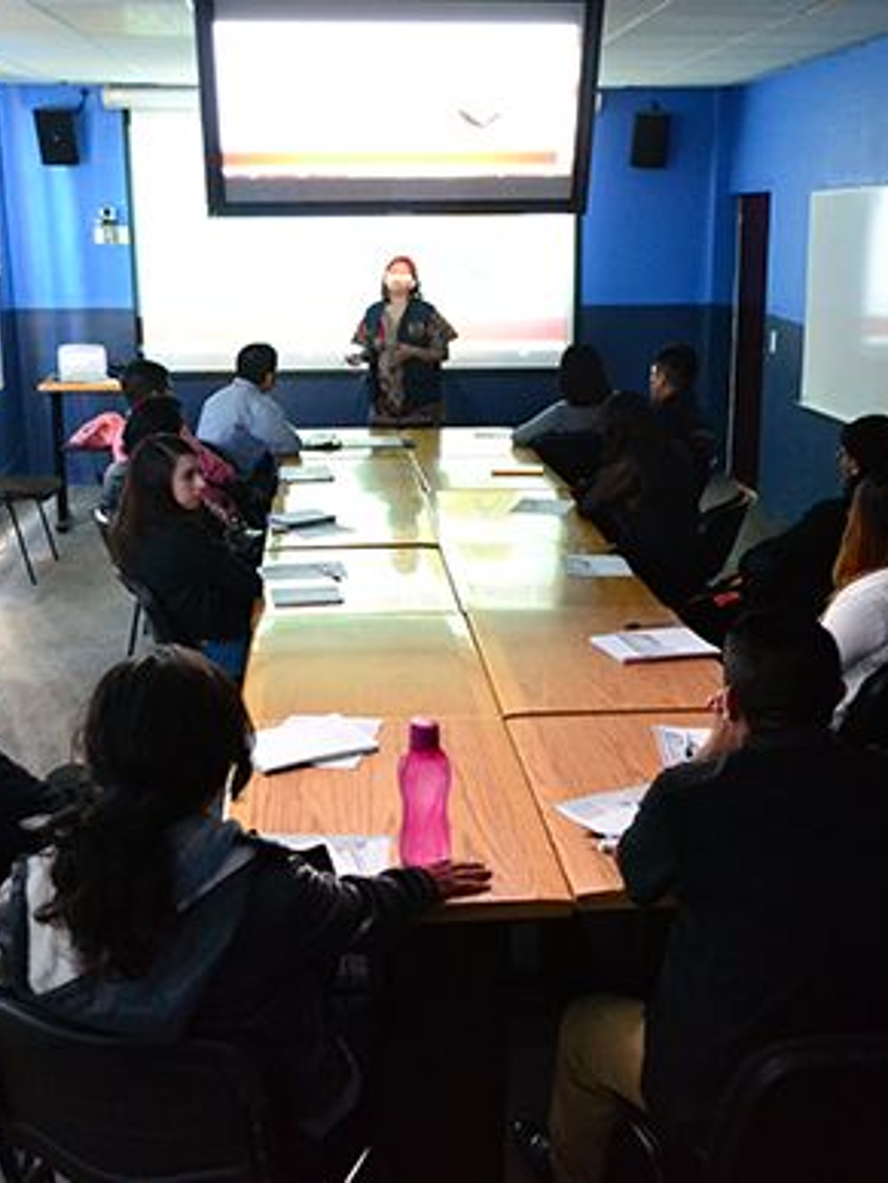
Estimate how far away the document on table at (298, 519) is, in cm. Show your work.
Edges: (269, 525), (335, 515)
True size: about 24.1 cm
Size in pixels = sqrt((335 - 269)^2 + (525 - 515)^2) = 67 px
Focal length: about 1450 px
Depth = focal length * true size / size in pixels = 1450 * 24.1 / 67 = 521.6 cm
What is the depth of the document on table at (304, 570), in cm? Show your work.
Edges: (262, 569), (346, 571)
True size: about 25.4 cm
Size in pixels = sqrt((346 - 262)^2 + (571 - 569)^2) = 84 px
Depth = focal length * true size / size in pixels = 1450 * 25.4 / 84 = 438.5 cm
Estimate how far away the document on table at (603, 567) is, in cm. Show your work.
Edges: (564, 565), (629, 565)
True size: about 20.3 cm
Size in pixels = 629 - 564 = 65 px
Depth = focal length * true size / size in pixels = 1450 * 20.3 / 65 = 452.8 cm
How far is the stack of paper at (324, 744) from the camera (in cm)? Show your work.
Edges: (251, 750), (379, 732)
True size: about 26.5 cm
Size in pixels = sqrt((379 - 251)^2 + (750 - 732)^2) = 129 px
Depth = focal length * true size / size in pixels = 1450 * 26.5 / 129 = 297.9 cm
